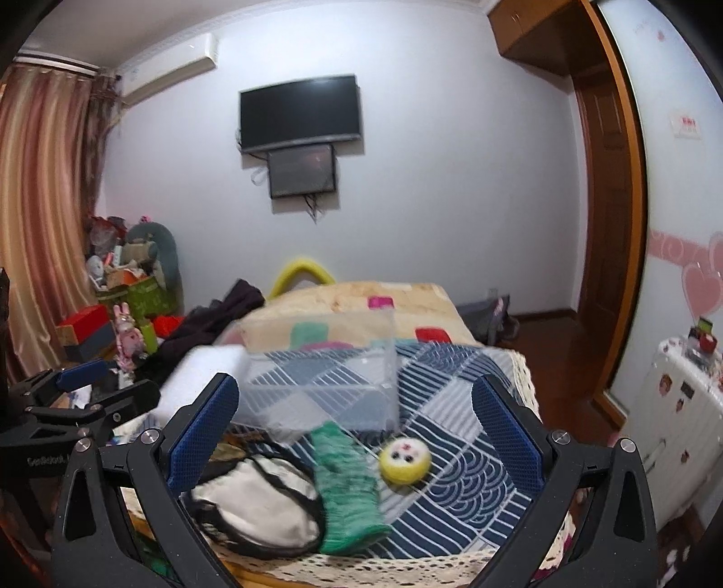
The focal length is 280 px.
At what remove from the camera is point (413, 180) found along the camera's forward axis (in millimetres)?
1563

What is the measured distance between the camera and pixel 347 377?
37.6cm

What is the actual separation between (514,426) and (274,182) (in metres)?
1.674

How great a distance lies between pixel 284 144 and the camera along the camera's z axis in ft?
4.650

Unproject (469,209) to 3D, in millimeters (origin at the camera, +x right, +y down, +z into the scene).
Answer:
(745, -589, 1619)

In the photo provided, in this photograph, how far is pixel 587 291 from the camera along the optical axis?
1.627 m

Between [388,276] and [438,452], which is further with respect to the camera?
[388,276]

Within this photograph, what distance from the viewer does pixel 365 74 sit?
131.6 centimetres

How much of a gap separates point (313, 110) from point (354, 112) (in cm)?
23.6

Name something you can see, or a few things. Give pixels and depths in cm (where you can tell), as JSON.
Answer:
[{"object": "folded patchwork blanket", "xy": [344, 307]}, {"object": "white suitcase", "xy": [678, 406]}, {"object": "clear plastic box", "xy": [325, 385]}, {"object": "yellow round toy", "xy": [405, 461], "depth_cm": 21.9}]

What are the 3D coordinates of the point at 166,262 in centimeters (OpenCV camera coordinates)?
(-124.3, -25.9, 155.1)

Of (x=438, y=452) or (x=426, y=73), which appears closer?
(x=438, y=452)

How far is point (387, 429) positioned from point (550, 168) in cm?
215.4

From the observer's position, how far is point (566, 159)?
145.4cm

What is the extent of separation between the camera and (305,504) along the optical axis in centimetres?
17.4

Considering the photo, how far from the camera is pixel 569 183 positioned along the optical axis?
1517mm

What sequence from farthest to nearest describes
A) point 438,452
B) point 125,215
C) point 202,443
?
point 125,215
point 438,452
point 202,443

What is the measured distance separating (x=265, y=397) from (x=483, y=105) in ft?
6.602
